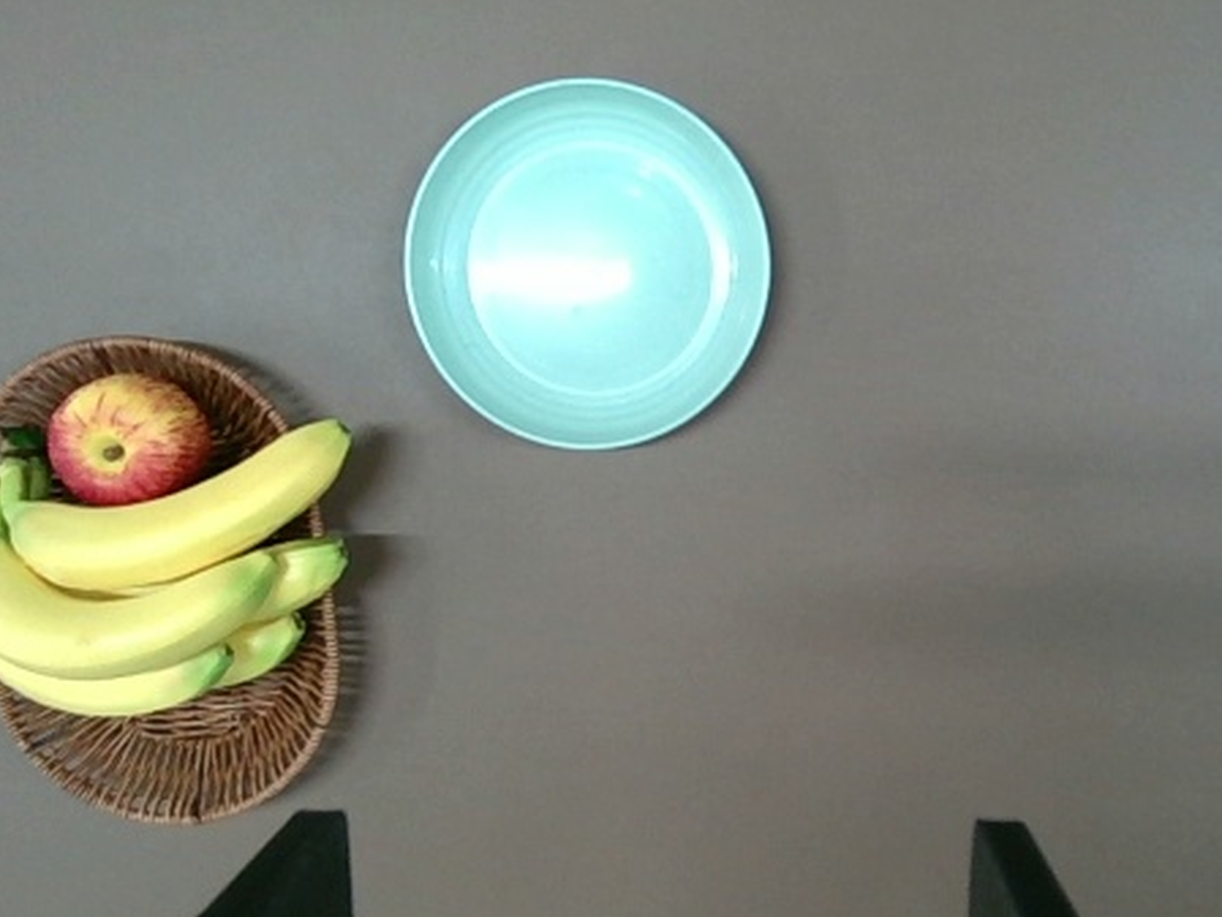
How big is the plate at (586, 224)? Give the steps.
True span ≈ 19.7 cm
Edge pixels: (587, 80), (587, 447)
Span in the image = 447 - 80 = 367 px
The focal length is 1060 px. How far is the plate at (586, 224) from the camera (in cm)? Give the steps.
Distance = focal length · true span / span in the image = 1060 · 19.7 / 367 = 56.9 cm
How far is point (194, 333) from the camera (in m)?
0.603
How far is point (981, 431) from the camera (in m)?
0.604
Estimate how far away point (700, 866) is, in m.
0.638
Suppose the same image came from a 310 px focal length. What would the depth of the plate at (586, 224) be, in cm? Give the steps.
Distance = focal length · true span / span in the image = 310 · 19.7 / 367 = 16.6 cm
